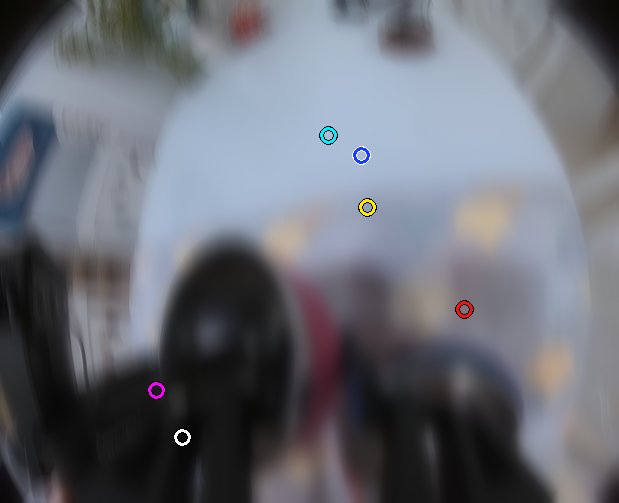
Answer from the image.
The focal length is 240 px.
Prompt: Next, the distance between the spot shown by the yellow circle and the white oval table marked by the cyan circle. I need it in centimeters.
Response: 10.3 cm

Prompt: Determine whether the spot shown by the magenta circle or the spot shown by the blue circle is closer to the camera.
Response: the spot shown by the magenta circle

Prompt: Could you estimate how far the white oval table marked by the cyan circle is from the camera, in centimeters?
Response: 23.3 cm

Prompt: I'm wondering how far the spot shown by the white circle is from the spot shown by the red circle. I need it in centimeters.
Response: 18.9 cm

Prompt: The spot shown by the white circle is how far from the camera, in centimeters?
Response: 4.9 cm

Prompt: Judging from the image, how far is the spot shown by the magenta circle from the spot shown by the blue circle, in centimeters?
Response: 24.5 cm

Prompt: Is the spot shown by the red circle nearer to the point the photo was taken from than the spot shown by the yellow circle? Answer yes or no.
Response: yes

